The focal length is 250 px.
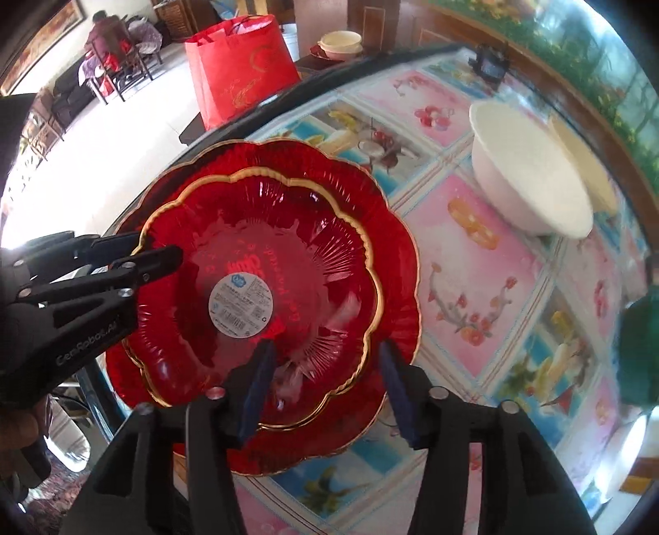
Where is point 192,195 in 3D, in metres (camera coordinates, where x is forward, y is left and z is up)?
(0.142, 0.088, 0.054)

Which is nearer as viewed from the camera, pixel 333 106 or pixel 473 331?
pixel 473 331

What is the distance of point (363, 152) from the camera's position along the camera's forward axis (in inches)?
7.64

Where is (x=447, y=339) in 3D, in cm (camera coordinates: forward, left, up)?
(15.2, -8.0, -4.0)

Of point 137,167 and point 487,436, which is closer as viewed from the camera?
point 487,436

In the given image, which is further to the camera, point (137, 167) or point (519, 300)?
point (137, 167)

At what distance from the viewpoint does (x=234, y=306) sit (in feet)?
0.499

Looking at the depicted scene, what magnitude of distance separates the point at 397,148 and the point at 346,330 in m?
0.162

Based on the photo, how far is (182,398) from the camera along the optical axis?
0.118 metres

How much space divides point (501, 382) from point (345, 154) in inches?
8.55

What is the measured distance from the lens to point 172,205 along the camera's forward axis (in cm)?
13.9

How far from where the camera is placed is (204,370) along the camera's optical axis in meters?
0.138

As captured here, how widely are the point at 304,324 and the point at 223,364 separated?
5.8 centimetres

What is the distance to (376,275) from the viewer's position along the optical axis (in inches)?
5.37

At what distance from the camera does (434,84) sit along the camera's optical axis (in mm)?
233

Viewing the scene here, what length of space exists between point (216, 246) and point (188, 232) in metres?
0.022

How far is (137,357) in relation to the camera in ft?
0.375
